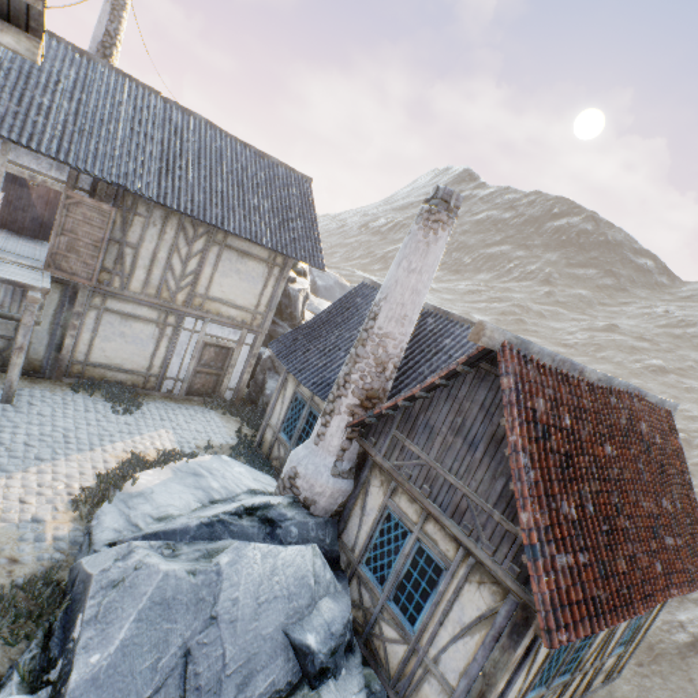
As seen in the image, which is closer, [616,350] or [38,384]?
[38,384]

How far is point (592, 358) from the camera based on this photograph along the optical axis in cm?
5763

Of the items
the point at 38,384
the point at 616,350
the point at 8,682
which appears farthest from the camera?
the point at 616,350

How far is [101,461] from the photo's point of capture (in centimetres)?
983

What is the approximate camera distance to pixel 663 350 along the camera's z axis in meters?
62.1

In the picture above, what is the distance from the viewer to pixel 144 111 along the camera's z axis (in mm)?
13107

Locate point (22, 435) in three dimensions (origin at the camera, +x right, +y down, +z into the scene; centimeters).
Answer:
(-729, 193, 957)

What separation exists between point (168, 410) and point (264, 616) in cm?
883

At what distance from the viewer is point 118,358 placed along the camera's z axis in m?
13.3

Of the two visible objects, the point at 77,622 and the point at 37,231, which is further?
the point at 37,231

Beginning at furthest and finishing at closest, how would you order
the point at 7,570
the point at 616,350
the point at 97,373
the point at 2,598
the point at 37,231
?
the point at 616,350 → the point at 37,231 → the point at 97,373 → the point at 7,570 → the point at 2,598

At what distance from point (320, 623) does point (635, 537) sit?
5.44m

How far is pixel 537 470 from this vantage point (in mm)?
6045

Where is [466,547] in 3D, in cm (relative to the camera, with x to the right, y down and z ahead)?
(176, 298, 650)

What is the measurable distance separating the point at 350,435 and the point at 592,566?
4427mm

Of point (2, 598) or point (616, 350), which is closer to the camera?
point (2, 598)

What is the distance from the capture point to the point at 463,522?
6444mm

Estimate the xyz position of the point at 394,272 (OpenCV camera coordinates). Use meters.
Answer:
(0.85, -1.45, 8.41)

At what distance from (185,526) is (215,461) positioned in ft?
14.5

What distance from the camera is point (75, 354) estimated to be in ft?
41.3

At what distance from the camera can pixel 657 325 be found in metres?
70.9

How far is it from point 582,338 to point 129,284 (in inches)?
2563

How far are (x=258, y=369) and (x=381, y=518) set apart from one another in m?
10.5
